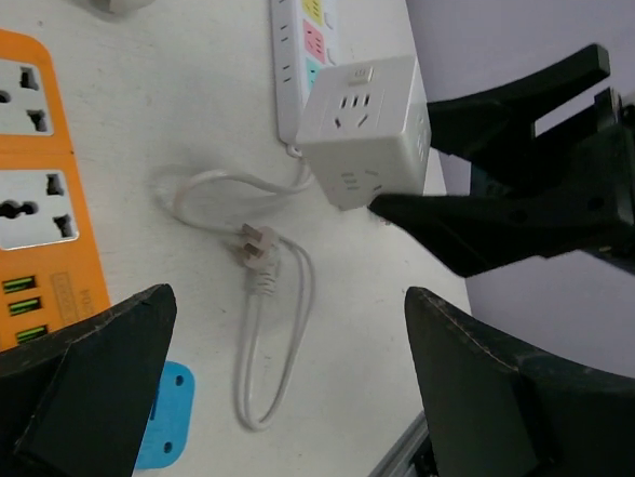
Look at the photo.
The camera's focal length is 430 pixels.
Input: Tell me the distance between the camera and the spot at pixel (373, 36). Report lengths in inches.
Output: Maybe 24.5 inches.
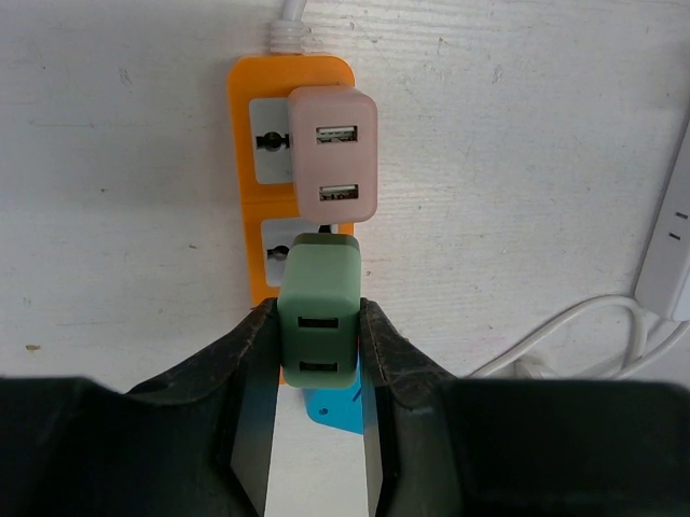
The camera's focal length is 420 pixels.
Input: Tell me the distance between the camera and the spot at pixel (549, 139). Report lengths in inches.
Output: Maybe 8.6 inches.
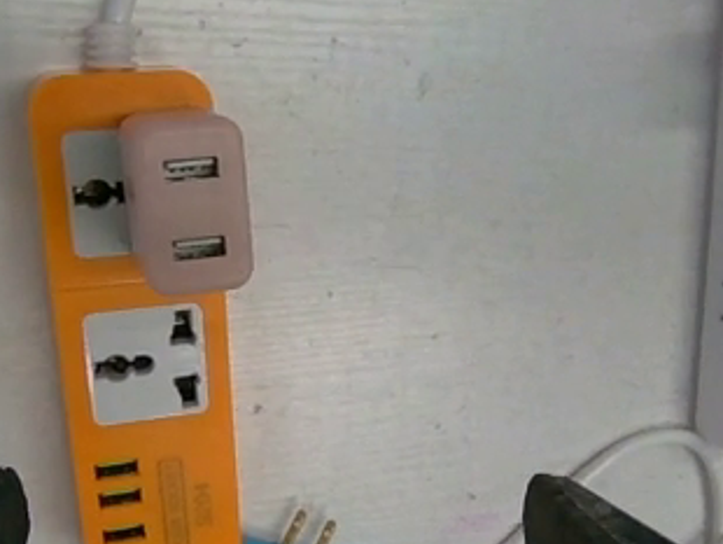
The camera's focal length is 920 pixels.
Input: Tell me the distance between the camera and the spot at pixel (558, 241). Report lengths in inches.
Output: Maybe 13.2 inches.
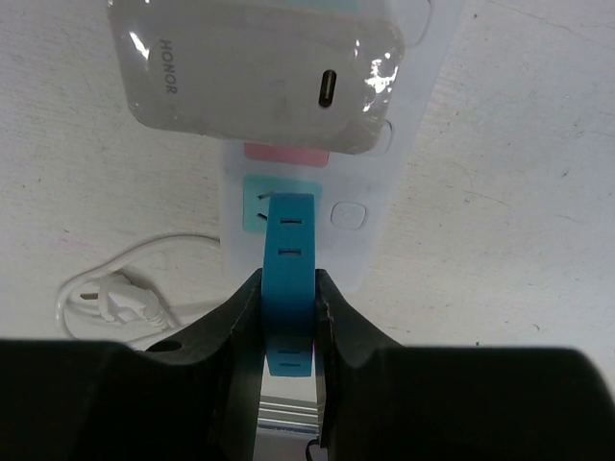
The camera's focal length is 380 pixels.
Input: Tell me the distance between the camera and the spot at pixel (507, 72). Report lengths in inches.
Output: Maybe 6.1 inches.
